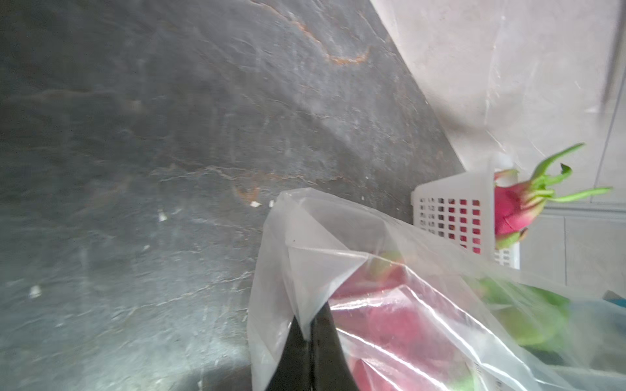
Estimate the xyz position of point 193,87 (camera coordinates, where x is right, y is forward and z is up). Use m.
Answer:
(-0.076, 0.140, 0.060)

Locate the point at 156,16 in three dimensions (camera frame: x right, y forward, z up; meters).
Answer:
(-0.091, 0.127, 0.093)

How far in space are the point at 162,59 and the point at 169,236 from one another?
0.10m

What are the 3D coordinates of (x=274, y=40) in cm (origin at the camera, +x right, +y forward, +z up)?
(-3.1, 18.0, 11.3)

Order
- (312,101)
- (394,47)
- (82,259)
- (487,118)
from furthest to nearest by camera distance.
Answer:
(487,118) > (394,47) > (312,101) > (82,259)

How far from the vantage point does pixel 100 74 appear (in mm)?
111

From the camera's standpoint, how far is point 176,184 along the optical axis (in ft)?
0.44

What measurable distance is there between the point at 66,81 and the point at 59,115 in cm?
1.5

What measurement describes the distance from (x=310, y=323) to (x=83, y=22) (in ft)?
0.55

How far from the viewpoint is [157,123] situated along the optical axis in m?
0.13

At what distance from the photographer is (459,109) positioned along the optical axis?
0.44 m

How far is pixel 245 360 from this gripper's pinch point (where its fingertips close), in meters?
0.11

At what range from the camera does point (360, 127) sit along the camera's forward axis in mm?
257

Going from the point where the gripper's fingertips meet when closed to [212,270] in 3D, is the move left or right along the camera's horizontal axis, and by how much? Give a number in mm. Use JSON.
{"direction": "left", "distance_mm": 67}

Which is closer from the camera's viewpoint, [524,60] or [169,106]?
[169,106]

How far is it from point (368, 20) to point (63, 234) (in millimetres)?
329

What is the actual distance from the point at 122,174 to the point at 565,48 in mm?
508

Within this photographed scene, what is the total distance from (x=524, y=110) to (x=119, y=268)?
23.38 inches

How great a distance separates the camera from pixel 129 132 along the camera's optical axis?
11.8cm

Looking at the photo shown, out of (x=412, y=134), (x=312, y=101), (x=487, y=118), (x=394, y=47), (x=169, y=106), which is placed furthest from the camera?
(x=487, y=118)

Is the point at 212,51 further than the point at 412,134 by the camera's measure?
No

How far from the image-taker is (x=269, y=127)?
17.6 cm

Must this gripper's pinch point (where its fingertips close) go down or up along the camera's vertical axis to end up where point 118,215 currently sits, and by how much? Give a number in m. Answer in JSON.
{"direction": "up", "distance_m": 0.036}

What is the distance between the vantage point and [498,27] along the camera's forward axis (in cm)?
29.4

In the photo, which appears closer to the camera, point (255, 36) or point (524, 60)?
point (255, 36)

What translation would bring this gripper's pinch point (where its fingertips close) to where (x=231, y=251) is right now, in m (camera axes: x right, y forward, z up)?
(-0.058, 0.059, 0.008)

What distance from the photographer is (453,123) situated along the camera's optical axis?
0.48 metres
